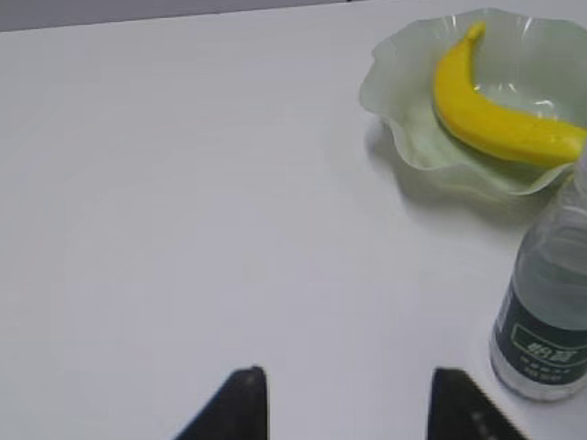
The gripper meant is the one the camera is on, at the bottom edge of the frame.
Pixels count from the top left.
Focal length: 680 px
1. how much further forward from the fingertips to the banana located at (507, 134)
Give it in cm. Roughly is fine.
38 cm
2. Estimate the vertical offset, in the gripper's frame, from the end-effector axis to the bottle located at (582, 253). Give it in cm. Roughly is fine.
4 cm down
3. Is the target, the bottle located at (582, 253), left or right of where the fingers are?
Right
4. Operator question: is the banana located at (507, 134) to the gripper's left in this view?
No
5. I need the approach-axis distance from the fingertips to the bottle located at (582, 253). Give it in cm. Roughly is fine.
18 cm
